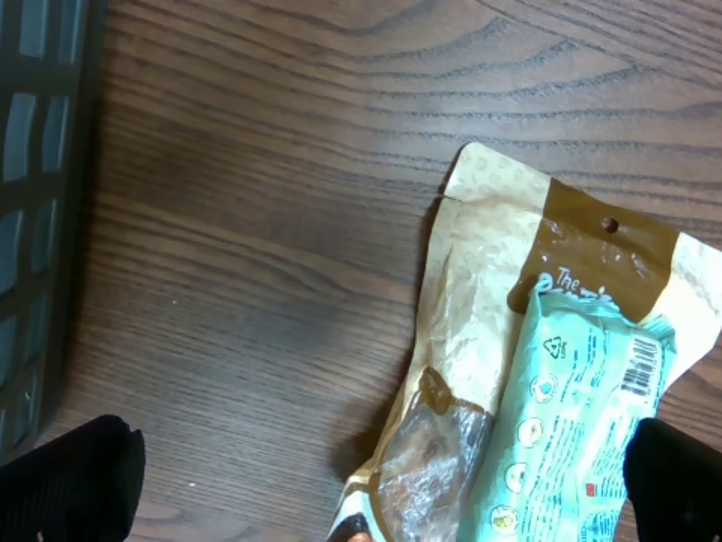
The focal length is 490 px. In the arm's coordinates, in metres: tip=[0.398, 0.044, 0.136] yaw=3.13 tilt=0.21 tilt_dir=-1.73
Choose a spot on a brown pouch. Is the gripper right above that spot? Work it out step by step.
Brown pouch: at (527, 235)
Going straight down, the gripper lands at: (357, 268)
Offset right in the image ≈ 0.074 m
Offset up in the image ≈ 0.020 m
Image right, in the arm's axes = (cos(yaw), sin(yaw)) = (cos(3.13), sin(3.13)) = (-1.000, 0.012)
Image up, in the arm's axes = (-sin(yaw), cos(yaw)) = (-0.012, -1.000)
Move = offset right × image right + offset up × image up = 0.074 × (-1.000, 0.012) + 0.020 × (-0.012, -1.000) = (-0.074, -0.019) m
New position = tip + move = (0.398, 0.044) + (-0.074, -0.019) = (0.324, 0.025) m
Distance to move = √((-0.074)² + (-0.019)²) = 0.076 m
Lined up (within 0.02 m)? 0.076 ≥ 0.02, so no
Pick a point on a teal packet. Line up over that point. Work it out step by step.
Teal packet: at (591, 360)
Going straight down, the gripper lands at: (357, 268)
Offset right in the image ≈ 0.098 m
Offset up in the image ≈ -0.029 m
Image right, in the arm's axes = (cos(yaw), sin(yaw)) = (cos(3.13), sin(3.13)) = (-1.000, 0.012)
Image up, in the arm's axes = (-sin(yaw), cos(yaw)) = (-0.012, -1.000)
Move = offset right × image right + offset up × image up = 0.098 × (-1.000, 0.012) + (-0.029) × (-0.012, -1.000) = (-0.098, 0.030) m
New position = tip + move = (0.398, 0.044) + (-0.098, 0.030) = (0.300, 0.074) m
Distance to move = √((-0.098)² + 0.030²) = 0.102 m
Lined up before moving (within 0.02 m)? 0.102 ≥ 0.02, so no
